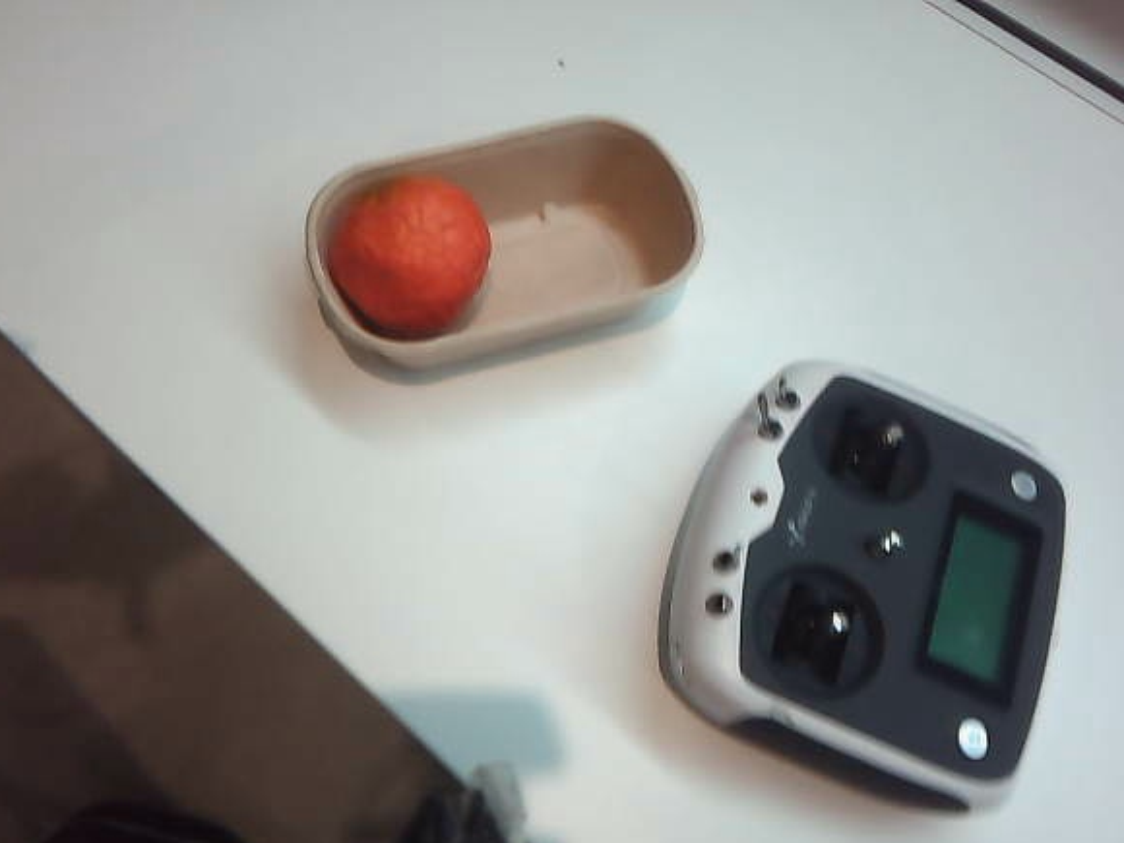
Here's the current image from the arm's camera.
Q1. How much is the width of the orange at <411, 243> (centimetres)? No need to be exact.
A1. 7 cm

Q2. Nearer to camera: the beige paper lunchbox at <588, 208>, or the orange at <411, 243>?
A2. the orange

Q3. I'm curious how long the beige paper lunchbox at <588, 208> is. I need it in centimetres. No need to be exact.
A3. 19 cm

